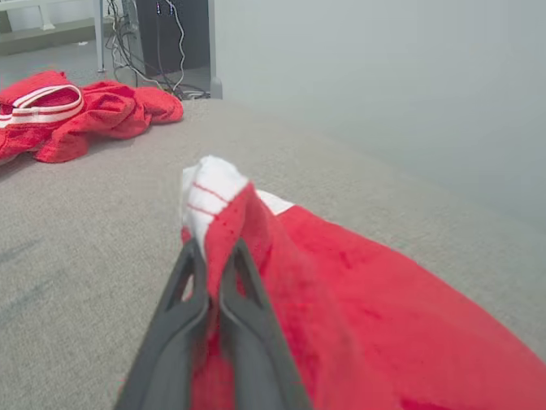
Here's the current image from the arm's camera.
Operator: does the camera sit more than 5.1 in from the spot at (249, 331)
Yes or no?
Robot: no
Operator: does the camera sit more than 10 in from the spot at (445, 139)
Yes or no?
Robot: yes
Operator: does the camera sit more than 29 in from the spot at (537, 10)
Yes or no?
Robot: no
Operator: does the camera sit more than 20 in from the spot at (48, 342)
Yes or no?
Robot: no
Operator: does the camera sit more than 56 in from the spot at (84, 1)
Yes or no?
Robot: yes
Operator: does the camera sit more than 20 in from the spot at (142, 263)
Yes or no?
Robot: no
